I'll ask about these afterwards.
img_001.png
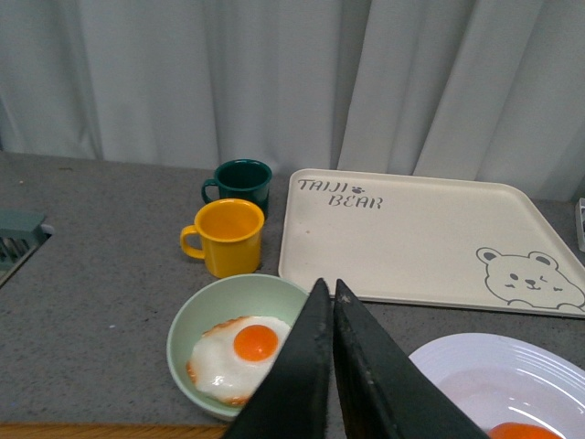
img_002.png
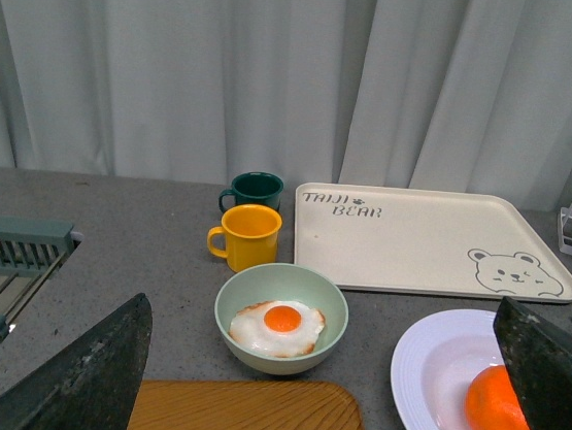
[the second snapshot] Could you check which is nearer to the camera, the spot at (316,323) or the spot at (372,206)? The spot at (316,323), it seems.
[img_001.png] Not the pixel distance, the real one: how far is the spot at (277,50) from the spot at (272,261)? The distance is about 289 millimeters.
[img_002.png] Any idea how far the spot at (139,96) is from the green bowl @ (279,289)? Straight line: 418 millimeters.
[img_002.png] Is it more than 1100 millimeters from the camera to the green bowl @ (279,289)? No
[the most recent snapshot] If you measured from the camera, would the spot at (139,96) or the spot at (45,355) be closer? Closer: the spot at (45,355)
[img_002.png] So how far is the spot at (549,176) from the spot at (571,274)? Around 197 millimeters, point to point.
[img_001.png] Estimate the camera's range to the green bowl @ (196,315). Around 327 millimeters.
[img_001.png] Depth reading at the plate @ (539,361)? Roughly 324 millimeters from the viewpoint.
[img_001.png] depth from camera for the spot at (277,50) The camera is 502 millimeters from the spot at (277,50).
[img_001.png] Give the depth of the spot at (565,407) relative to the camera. It's roughly 304 millimeters from the lens.
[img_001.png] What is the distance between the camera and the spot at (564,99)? Around 500 millimeters.
